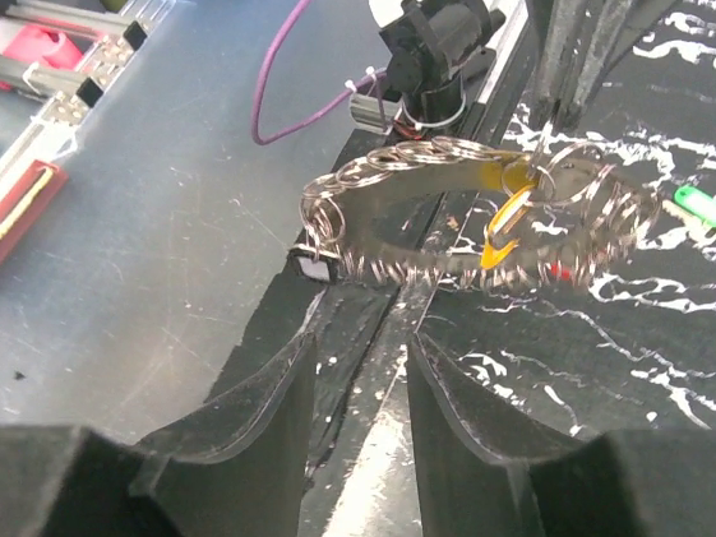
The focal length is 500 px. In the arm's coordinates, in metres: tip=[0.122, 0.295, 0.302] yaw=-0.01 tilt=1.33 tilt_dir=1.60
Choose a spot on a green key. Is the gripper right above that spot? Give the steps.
Green key: pixel (689, 198)
Spot straight below the gripper: (429, 460)
Error right in the picture ≈ 0.245 m
Error up in the picture ≈ 0.212 m
Picture right, in the arm's axes = (cos(yaw), sin(yaw)) = (cos(-0.01), sin(-0.01)) = (1.000, -0.010)
Picture up, in the arm's axes = (-sin(yaw), cos(yaw)) = (0.010, 1.000)
Move = error right · picture right + error up · picture up = 0.245 · (1.000, -0.010) + 0.212 · (0.010, 1.000) = (0.247, 0.210) m
New position = tip + move = (0.122, 0.295) + (0.247, 0.210) = (0.369, 0.505) m
Length of the move = √(0.247² + 0.210²) = 0.324 m
Lined up (within 0.02 m)? 0.324 ≥ 0.02, so no
